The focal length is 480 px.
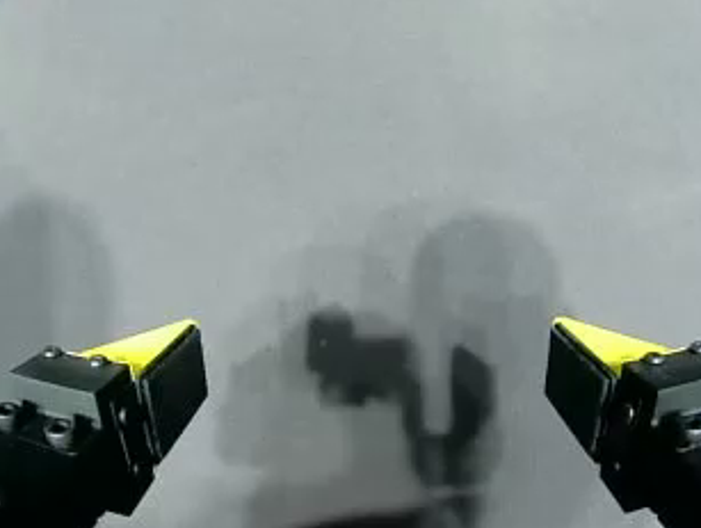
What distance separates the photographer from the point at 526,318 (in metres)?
0.226

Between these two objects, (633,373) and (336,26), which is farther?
(336,26)

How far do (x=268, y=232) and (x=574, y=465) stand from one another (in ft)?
0.651

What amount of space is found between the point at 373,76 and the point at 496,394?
0.180 m

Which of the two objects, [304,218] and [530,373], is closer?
[530,373]

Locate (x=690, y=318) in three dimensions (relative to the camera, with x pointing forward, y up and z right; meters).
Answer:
(0.214, -0.040, 0.180)

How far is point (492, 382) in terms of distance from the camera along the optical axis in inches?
8.83

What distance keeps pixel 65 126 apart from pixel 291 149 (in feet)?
0.525

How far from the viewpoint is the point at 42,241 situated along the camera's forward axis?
0.854 ft

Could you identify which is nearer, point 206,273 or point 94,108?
point 206,273

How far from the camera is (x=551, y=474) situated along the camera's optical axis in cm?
21.4

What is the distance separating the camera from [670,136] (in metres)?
0.226

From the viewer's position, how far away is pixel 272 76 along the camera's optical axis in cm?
25.7

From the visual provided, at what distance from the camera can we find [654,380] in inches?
2.71

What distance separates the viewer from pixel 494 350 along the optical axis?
0.226 metres

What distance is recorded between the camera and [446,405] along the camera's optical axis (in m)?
0.225

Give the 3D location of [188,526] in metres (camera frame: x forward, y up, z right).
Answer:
(0.230, -0.150, -0.088)

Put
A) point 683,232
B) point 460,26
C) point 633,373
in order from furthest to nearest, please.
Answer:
1. point 460,26
2. point 683,232
3. point 633,373

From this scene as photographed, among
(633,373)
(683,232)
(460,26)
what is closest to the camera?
(633,373)

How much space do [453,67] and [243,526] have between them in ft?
0.904

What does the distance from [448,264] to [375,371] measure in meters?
0.063

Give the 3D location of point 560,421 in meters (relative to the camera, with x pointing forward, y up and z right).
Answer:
(0.217, -0.083, 0.101)

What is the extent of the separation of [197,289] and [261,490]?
0.111 metres
